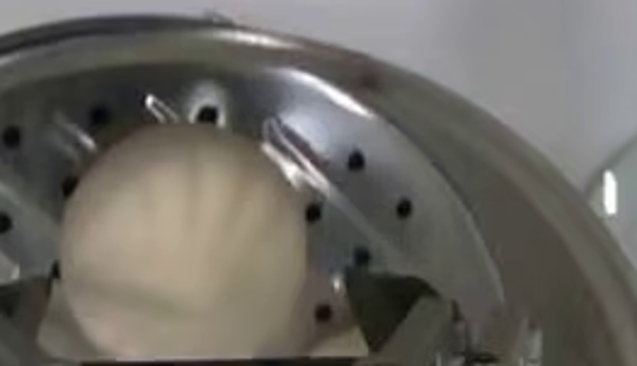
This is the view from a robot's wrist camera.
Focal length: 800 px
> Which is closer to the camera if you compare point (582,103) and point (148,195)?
Going with point (148,195).
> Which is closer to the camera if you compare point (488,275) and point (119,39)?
Going with point (119,39).
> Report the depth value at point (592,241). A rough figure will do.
The depth is 0.23 m.
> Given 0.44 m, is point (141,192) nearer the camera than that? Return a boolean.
True
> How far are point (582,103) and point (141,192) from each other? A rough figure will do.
Roughly 0.34 m in a straight line.
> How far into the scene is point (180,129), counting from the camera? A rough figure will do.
The depth is 0.24 m.
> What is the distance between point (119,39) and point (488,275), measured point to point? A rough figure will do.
Close to 0.18 m.
